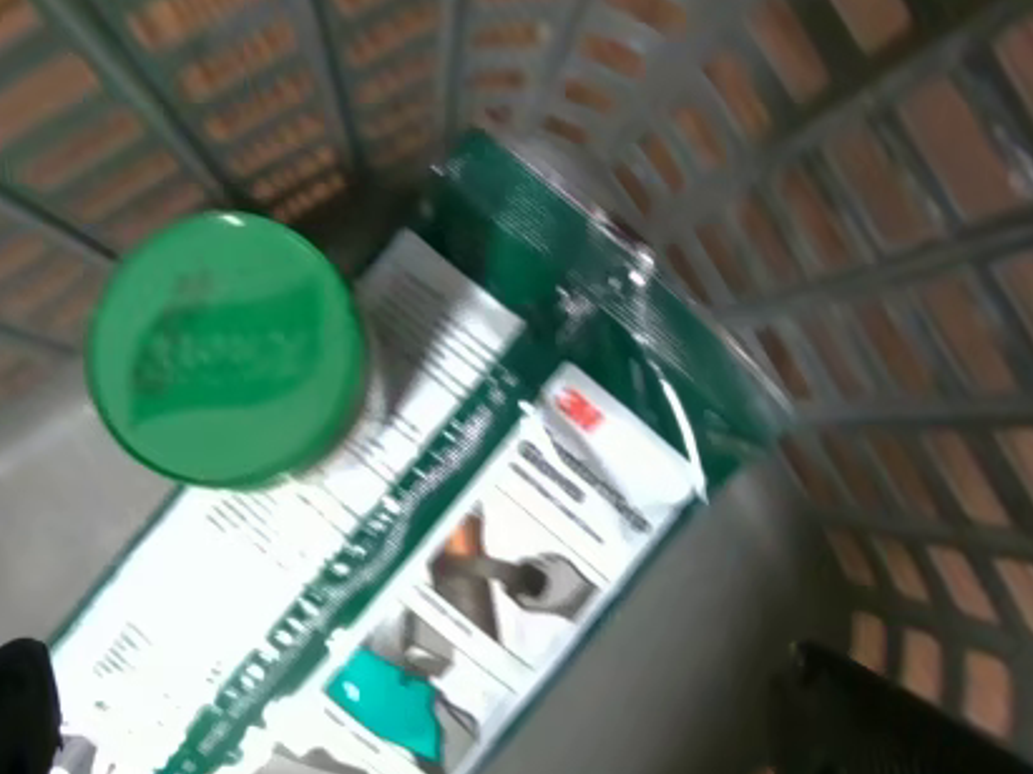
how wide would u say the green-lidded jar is 6.5 centimetres
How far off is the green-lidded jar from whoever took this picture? 19.2 centimetres
